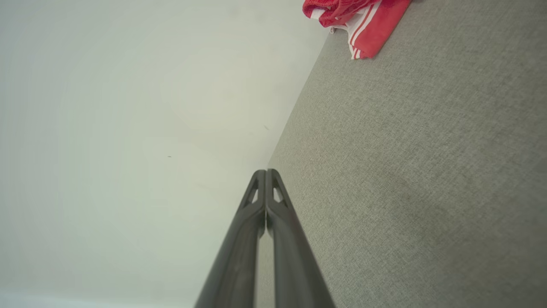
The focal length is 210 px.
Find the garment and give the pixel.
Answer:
[368,21]

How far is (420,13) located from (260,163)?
0.537 meters

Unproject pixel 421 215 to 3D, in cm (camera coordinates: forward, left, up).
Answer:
(14.2, -10.1, -3.2)

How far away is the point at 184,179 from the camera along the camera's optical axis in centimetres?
68.0

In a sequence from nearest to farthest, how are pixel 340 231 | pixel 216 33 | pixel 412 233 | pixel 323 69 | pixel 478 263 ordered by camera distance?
pixel 478 263, pixel 412 233, pixel 340 231, pixel 323 69, pixel 216 33

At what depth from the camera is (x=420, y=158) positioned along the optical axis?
0.153 metres

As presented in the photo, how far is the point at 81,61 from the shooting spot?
1.602 ft

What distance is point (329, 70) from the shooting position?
33.9cm

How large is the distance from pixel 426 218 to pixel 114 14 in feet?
2.203

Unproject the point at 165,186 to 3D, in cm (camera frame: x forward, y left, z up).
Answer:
(68.6, 35.4, -5.7)

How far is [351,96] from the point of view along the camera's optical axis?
10.00 inches

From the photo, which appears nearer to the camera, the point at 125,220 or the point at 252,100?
the point at 252,100

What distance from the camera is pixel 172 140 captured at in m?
0.612

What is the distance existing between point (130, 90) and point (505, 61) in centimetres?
67.2

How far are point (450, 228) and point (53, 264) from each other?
107.8cm

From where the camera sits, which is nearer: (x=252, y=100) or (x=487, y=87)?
(x=487, y=87)

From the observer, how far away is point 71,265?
70.8 cm

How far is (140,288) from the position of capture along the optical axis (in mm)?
927
